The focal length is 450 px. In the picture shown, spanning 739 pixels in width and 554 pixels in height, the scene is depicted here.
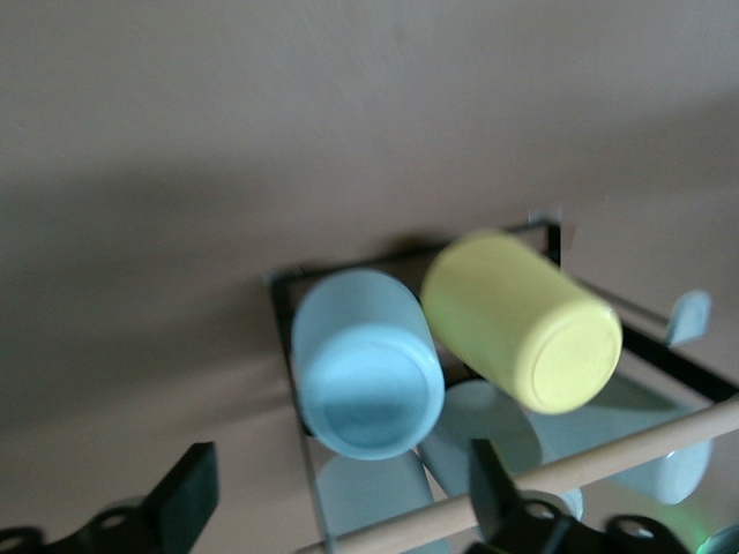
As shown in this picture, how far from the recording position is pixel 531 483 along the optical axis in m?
0.202

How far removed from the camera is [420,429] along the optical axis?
0.191 meters

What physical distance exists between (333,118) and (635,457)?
25.7 centimetres

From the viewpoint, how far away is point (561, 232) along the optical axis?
1.233 feet

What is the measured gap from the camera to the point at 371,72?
0.947 feet

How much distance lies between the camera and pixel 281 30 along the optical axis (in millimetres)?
266

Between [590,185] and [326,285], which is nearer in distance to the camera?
[326,285]

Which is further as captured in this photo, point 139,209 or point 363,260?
point 363,260

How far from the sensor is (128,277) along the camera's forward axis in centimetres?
28.8

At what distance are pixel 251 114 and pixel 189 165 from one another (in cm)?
4.9

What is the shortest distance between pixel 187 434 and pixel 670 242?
0.452 m

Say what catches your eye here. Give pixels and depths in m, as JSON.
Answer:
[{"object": "light blue cup", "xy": [367, 372], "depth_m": 0.179}, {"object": "yellow cup", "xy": [525, 324], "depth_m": 0.194}]

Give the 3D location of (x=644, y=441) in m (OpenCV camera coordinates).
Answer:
(0.132, 0.077, 0.215)

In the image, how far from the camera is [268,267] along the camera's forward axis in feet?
1.023

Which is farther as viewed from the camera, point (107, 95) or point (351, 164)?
point (351, 164)

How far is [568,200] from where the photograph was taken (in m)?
0.367

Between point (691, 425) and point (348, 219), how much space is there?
0.232 m

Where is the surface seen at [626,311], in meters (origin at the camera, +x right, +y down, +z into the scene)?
(0.243, 0.028, 0.427)
